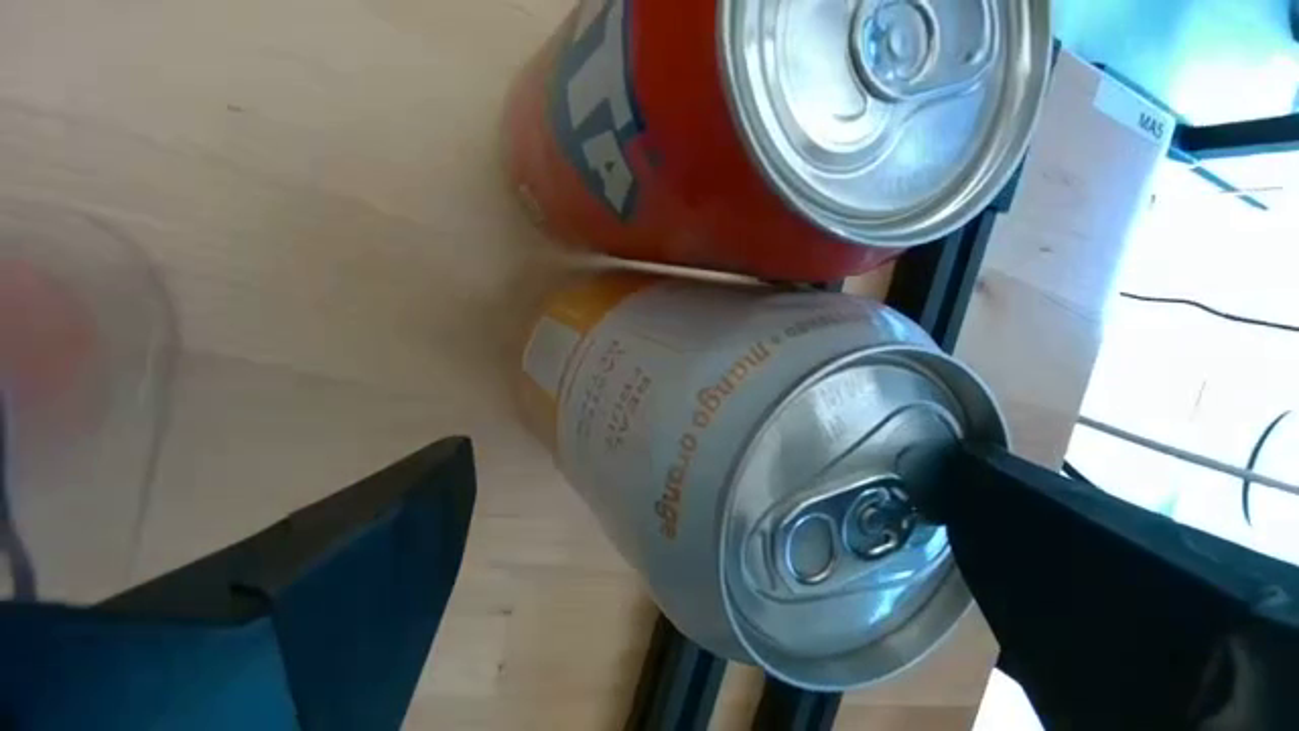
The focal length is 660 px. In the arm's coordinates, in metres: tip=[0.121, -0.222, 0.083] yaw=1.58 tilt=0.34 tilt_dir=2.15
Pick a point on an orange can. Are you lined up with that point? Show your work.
Orange can: pixel (812, 124)
Spot straight below the gripper: (716, 481)
Error right in the picture ≈ 0.006 m
Error up in the picture ≈ 0.054 m
Picture right, in the arm's axes = (cos(yaw), sin(yaw)) = (cos(1.58), sin(1.58)) = (-0.009, 1.000)
Picture up, in the arm's axes = (-sin(yaw), cos(yaw)) = (-1.000, -0.009)
Move = error right · picture right + error up · picture up = 0.006 · (-0.009, 1.000) + 0.054 · (-1.000, -0.009) = (-0.054, 0.006) m
Goal = tip + move = (0.121, -0.222) + (-0.054, 0.006) = (0.067, -0.216) m
Distance to move = √((-0.054)² + 0.006²) = 0.054 m
Lined up (within 0.02 m)? 0.054 ≥ 0.02, so no
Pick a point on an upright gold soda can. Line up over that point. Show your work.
Upright gold soda can: pixel (662, 415)
Spot straight below the gripper: (716, 481)
Error right in the picture ≈ -0.009 m
Error up in the picture ≈ 0.012 m
Picture right, in the arm's axes = (cos(yaw), sin(yaw)) = (cos(1.58), sin(1.58)) = (-0.009, 1.000)
Picture up, in the arm's axes = (-sin(yaw), cos(yaw)) = (-1.000, -0.009)
Move = error right · picture right + error up · picture up = -0.009 · (-0.009, 1.000) + 0.012 · (-1.000, -0.009) = (-0.012, -0.009) m
Goal = tip + move = (0.121, -0.222) + (-0.012, -0.009) = (0.109, -0.231) m
Distance to move = √((-0.012)² + (-0.009)²) = 0.015 m
Lined up before the move (within 0.02 m)? 0.015 < 0.02, so yes
